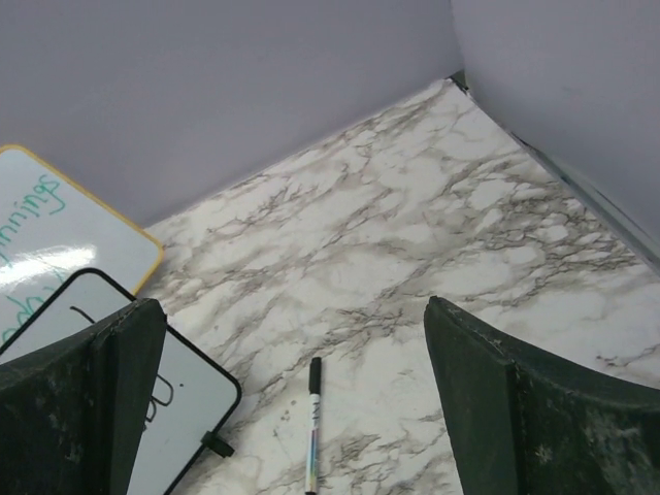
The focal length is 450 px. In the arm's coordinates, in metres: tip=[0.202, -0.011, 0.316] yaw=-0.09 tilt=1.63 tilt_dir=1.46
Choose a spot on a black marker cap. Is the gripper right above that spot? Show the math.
Black marker cap: pixel (317, 360)
Going straight down, the gripper lands: below the image
Gap right in the image: about -0.114 m
Gap up in the image: about 0.161 m
Image right, in the arm's axes = (cos(yaw), sin(yaw)) = (cos(-0.09), sin(-0.09)) = (0.996, -0.090)
Image up, in the arm's axes = (-sin(yaw), cos(yaw)) = (0.090, 0.996)
Move = gap right * image right + gap up * image up = -0.114 * (0.996, -0.090) + 0.161 * (0.090, 0.996) = (-0.099, 0.171) m
New position = tip + move = (0.202, -0.011) + (-0.099, 0.171) = (0.103, 0.160) m
Distance to move = sqrt((-0.099)^2 + 0.171^2) = 0.198 m
Lined up (within 0.02 m)? 0.198 >= 0.02, so no
